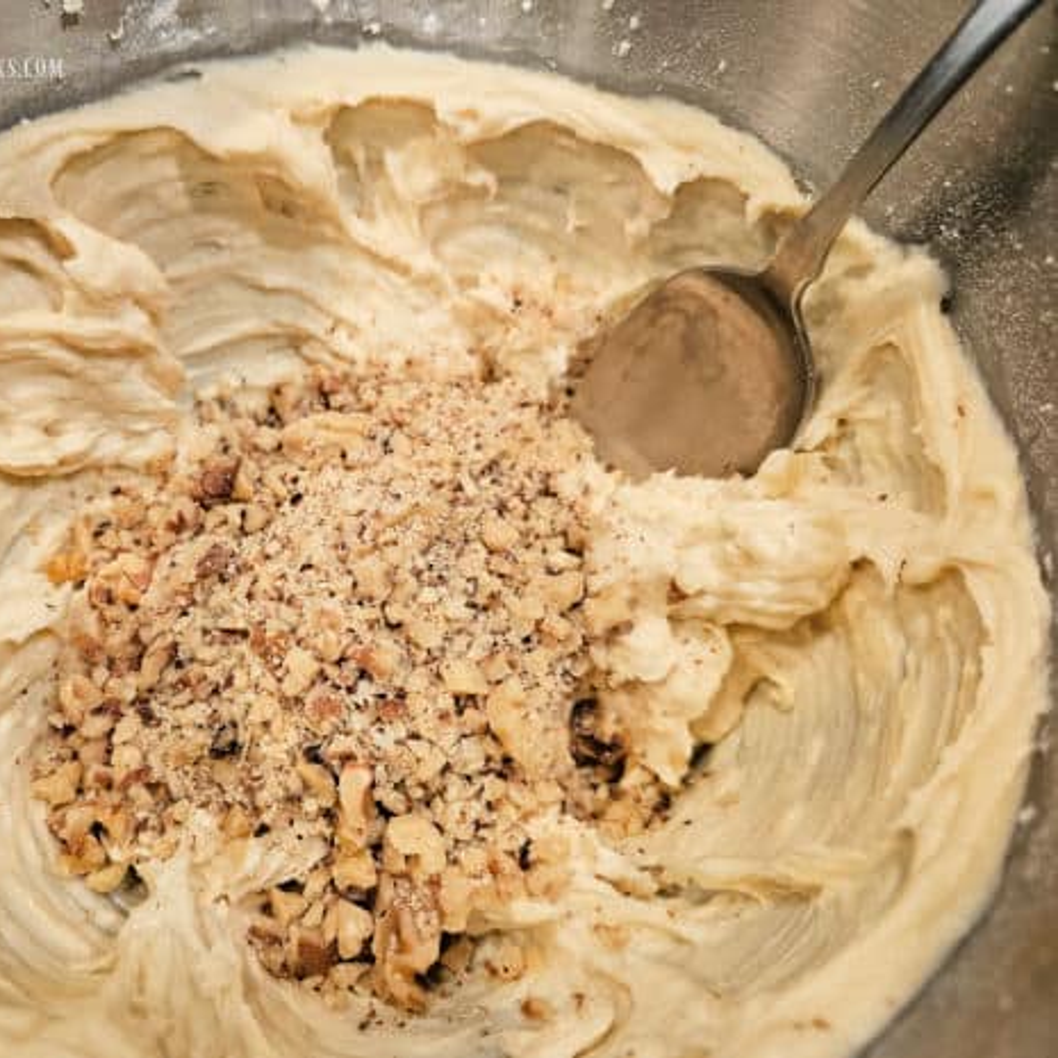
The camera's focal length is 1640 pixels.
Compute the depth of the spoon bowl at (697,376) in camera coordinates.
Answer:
~29.3 centimetres
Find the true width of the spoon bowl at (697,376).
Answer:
~4.3 centimetres
